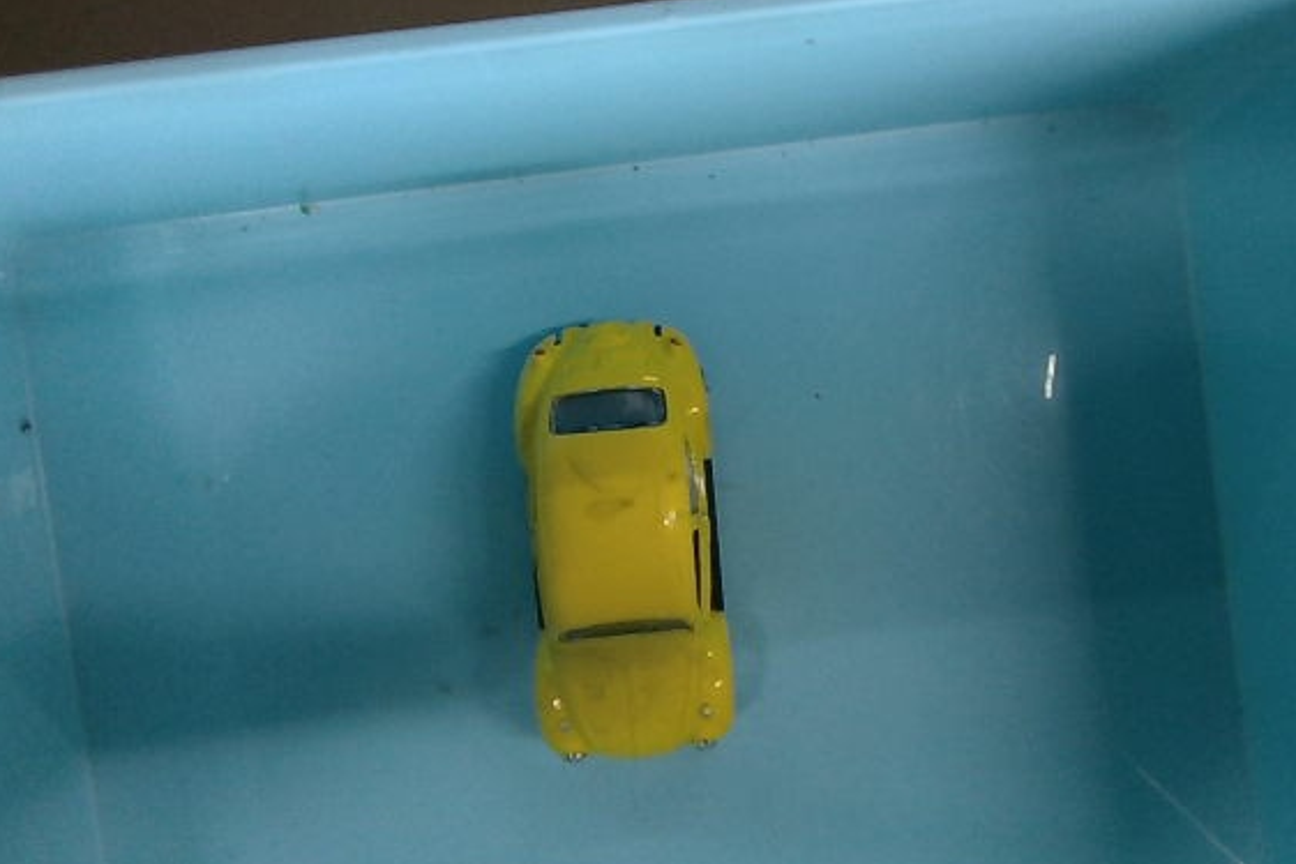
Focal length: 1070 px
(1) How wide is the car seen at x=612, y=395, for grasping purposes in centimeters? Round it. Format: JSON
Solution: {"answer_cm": 4}
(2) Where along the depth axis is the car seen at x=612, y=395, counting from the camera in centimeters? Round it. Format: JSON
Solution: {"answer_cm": 25}
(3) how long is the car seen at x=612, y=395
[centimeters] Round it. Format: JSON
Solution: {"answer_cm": 10}
